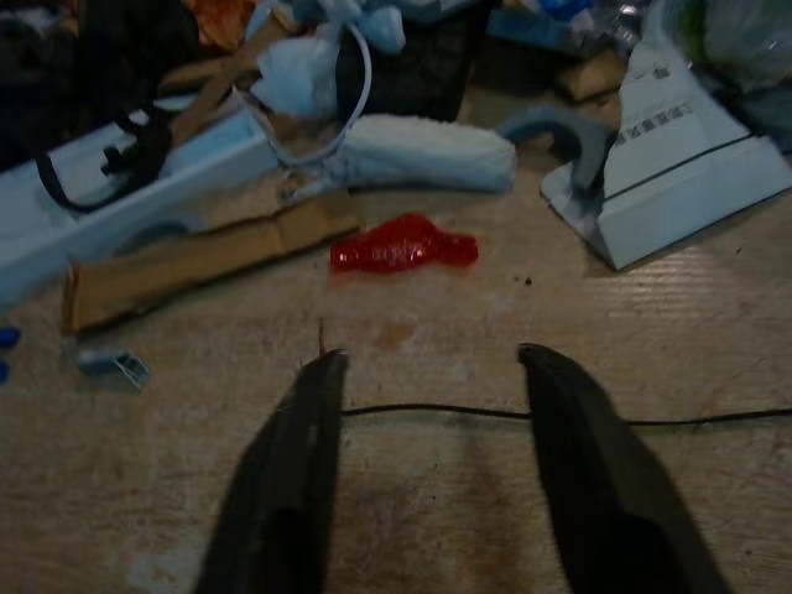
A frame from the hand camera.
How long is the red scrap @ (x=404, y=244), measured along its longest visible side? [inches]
around 2.4 inches
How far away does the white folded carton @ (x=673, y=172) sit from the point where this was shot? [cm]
Looks like 18.2 centimeters.
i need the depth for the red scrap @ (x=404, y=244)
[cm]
Close to 20.8 centimeters.
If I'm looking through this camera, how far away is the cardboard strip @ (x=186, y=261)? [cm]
Approximately 22.2 centimeters.
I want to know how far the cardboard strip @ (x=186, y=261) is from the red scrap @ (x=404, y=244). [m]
Around 0.097 meters, point to point.
